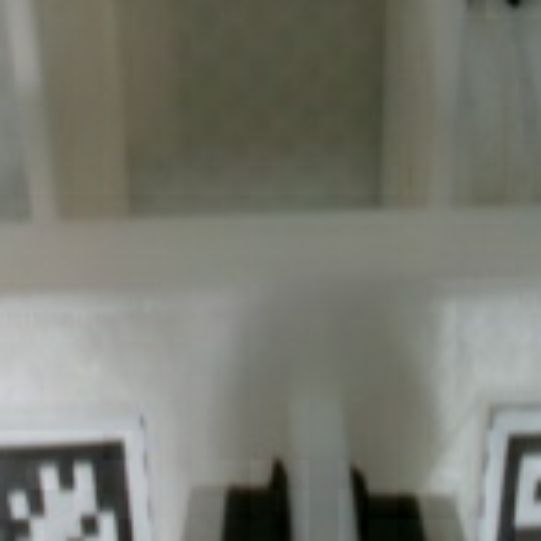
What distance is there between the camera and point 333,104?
129 mm

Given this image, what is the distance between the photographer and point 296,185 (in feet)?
0.441

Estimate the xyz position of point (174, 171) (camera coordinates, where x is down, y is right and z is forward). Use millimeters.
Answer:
(-13, -22, 134)

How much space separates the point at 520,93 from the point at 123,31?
0.263 ft

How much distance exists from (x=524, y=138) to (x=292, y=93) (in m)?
0.053

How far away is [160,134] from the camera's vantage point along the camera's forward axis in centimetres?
13.1

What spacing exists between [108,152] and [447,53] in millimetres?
70

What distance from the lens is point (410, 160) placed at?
10.2cm

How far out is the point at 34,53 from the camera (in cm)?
8.7

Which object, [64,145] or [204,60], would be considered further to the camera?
[204,60]

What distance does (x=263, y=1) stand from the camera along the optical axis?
0.123 m

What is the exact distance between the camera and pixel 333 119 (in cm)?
13.0

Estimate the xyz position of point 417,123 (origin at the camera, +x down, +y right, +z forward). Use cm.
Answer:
(-1.4, 2.4, 9.5)

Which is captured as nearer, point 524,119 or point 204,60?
point 524,119

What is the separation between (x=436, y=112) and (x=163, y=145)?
0.068 meters

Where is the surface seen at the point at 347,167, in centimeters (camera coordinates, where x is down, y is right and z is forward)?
(-1.3, 1.8, 13.3)

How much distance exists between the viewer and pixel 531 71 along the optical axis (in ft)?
0.294

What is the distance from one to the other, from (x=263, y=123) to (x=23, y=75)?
56mm

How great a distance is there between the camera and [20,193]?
0.443 ft

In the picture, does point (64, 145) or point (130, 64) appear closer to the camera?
point (64, 145)
